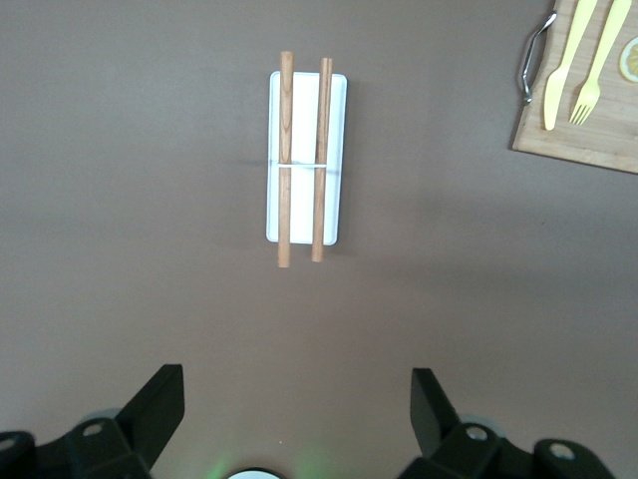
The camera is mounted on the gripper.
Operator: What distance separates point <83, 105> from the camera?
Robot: 55.2 cm
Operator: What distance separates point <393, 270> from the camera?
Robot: 60.1 cm
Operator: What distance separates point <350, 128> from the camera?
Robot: 55.2 cm
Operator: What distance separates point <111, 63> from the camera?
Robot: 53.7 cm
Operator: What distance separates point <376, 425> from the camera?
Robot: 66.7 cm
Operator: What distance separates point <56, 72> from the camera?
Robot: 54.2 cm
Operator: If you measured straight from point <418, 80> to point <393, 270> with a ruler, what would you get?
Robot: 27.8 cm
